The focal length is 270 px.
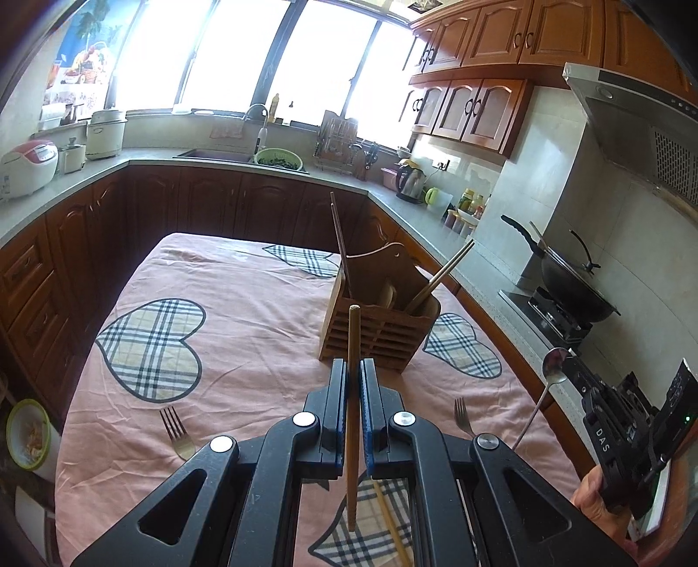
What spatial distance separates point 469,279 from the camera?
823mm

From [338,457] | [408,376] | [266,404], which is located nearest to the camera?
[338,457]

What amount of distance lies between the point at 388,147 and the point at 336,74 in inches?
28.85

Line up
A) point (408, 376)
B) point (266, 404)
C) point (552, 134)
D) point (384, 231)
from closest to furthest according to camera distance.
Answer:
point (266, 404)
point (408, 376)
point (552, 134)
point (384, 231)

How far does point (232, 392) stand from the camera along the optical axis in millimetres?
324

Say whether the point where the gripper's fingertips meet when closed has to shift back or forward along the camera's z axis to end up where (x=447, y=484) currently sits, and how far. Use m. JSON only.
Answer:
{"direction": "back", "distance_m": 0.078}

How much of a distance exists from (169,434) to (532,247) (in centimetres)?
105.0

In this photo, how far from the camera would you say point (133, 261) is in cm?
131.7

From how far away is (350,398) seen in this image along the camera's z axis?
0.109 metres

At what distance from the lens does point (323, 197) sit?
4.910ft

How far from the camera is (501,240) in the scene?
3.458ft

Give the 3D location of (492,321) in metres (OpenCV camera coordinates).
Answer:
(0.408, 0.066, 0.706)

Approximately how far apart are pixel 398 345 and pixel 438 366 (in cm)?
14.0

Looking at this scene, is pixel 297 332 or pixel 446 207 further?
pixel 446 207

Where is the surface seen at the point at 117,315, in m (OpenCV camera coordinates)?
(-0.396, 0.028, 0.334)

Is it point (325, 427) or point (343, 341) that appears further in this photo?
point (343, 341)

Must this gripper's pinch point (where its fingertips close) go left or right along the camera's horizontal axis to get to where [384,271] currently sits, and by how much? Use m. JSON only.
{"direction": "right", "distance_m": 0.054}

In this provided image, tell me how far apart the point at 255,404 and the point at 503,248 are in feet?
3.710

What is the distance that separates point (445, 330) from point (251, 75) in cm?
199.5

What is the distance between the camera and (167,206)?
1223 millimetres

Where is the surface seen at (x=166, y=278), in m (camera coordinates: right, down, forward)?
(-0.369, -0.042, 0.457)

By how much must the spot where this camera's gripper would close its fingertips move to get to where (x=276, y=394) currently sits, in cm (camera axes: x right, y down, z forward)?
(-10.1, 9.6, 21.8)

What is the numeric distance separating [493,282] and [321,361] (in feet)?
2.428

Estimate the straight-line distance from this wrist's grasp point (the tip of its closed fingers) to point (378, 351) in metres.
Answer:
0.306

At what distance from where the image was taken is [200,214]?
132.7 cm

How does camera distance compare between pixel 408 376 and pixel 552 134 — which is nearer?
pixel 408 376

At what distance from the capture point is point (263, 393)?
342 millimetres
